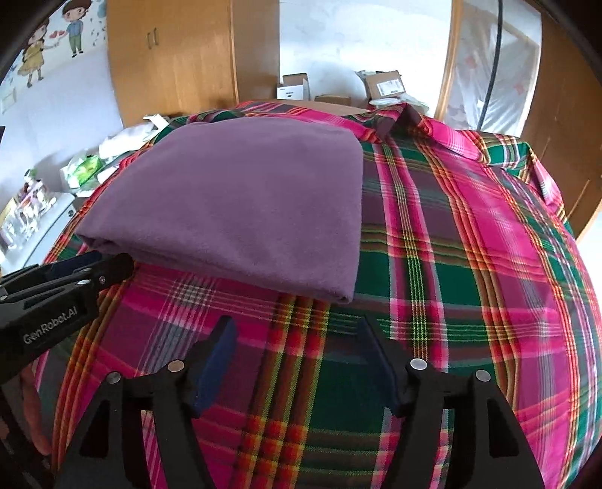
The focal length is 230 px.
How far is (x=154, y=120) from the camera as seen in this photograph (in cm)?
45.4

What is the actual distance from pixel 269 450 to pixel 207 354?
0.192ft

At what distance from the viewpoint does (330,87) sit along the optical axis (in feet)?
3.600

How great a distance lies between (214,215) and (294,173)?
0.210 feet

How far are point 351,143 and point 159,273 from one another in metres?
0.189

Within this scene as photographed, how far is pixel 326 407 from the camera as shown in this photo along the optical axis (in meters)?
0.098

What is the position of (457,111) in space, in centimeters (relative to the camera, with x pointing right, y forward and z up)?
(109.2, 109.7, 102.8)

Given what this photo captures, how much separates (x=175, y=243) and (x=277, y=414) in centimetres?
10.5

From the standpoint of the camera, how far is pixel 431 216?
0.188 m

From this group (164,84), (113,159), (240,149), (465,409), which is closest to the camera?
(465,409)

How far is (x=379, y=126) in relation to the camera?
26.9cm

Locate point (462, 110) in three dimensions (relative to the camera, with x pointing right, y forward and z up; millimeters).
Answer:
(1135, 1072, 1042)

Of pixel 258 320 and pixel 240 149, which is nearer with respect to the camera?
pixel 258 320

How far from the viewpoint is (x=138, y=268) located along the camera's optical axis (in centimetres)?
14.8

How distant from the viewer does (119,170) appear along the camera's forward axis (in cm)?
24.6

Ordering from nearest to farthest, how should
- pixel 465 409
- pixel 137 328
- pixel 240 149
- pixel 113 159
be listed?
pixel 465 409, pixel 137 328, pixel 240 149, pixel 113 159

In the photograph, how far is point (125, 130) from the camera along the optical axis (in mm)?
574

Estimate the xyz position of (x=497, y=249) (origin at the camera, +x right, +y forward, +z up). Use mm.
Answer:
(190, 165, 10)

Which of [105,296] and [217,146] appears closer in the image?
[105,296]

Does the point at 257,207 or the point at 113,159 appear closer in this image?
the point at 257,207

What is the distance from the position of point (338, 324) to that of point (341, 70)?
4.683ft

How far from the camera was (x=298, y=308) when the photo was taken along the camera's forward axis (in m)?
0.133

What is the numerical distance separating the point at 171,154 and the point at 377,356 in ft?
0.711
